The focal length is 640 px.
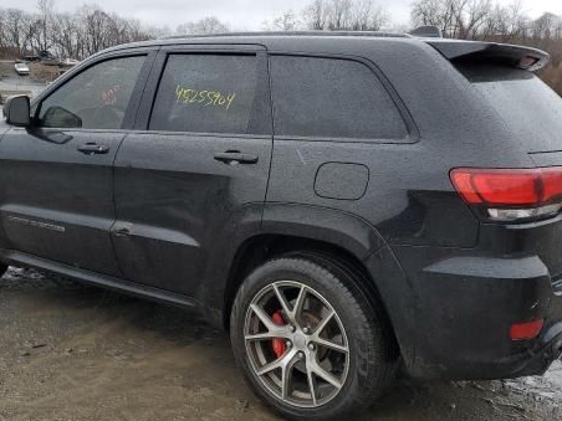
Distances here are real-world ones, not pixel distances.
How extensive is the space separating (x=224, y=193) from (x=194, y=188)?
202mm

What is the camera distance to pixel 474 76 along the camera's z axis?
289cm

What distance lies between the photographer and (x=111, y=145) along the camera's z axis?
3.71 metres

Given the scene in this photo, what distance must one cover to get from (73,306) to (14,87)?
220ft

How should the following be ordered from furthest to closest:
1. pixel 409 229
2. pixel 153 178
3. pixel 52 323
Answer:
pixel 52 323
pixel 153 178
pixel 409 229

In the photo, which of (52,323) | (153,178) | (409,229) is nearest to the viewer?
(409,229)

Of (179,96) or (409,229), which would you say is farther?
(179,96)

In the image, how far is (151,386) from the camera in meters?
3.41

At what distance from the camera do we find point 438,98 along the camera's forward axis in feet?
9.03

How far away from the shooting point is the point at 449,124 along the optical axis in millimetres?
2689

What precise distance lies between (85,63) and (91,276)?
137 centimetres

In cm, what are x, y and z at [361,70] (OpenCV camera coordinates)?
(37, -65, 296)

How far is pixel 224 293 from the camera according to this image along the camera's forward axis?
10.9 feet

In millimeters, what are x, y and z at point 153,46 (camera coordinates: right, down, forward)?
(-764, -984, 3811)

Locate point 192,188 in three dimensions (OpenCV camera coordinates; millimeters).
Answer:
(-464, -117, 3317)

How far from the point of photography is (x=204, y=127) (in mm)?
3408

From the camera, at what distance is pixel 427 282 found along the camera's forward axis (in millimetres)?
2649

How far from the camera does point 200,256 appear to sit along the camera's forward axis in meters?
3.34

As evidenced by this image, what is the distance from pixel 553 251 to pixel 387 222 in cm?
71

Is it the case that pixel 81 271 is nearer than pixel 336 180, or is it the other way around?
pixel 336 180

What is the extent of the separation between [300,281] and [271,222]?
305 millimetres

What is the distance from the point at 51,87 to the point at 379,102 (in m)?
2.43

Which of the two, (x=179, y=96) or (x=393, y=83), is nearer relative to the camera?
(x=393, y=83)
